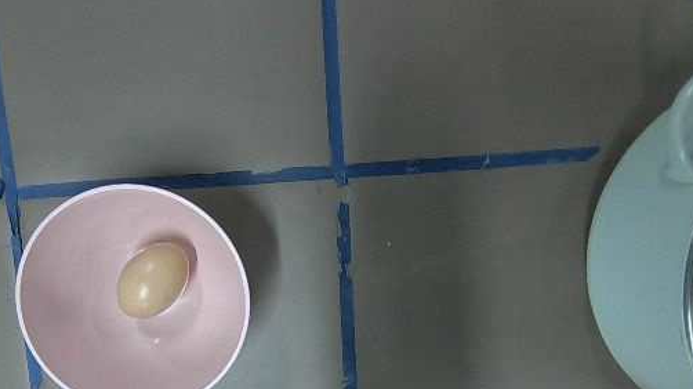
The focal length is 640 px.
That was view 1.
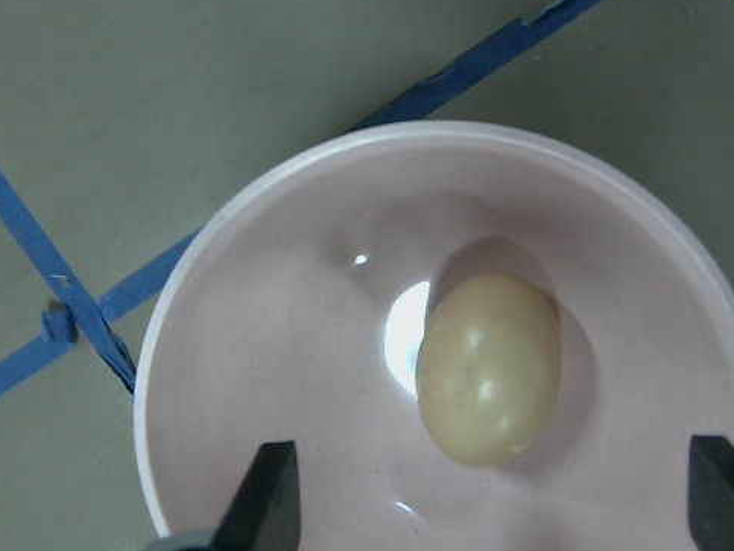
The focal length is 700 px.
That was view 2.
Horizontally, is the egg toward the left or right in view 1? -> left
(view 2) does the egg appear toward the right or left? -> right
